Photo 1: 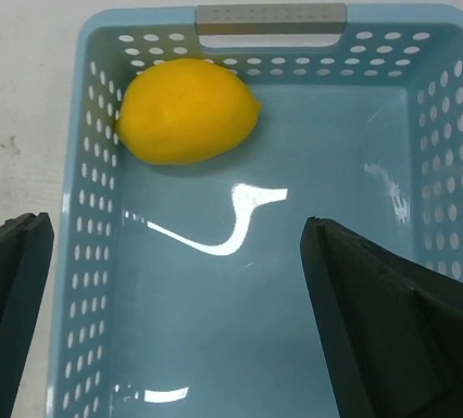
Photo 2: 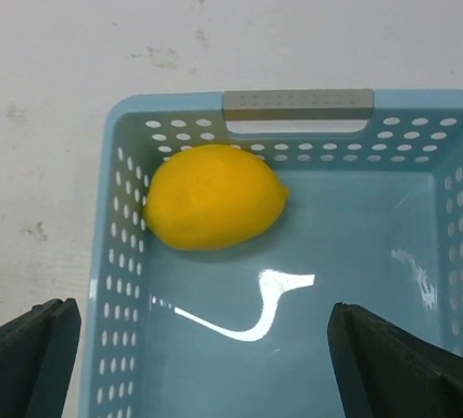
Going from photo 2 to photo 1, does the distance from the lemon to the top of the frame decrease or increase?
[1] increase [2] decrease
2
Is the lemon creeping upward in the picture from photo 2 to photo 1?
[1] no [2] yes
2
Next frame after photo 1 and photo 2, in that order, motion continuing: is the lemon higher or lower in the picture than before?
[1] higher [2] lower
2
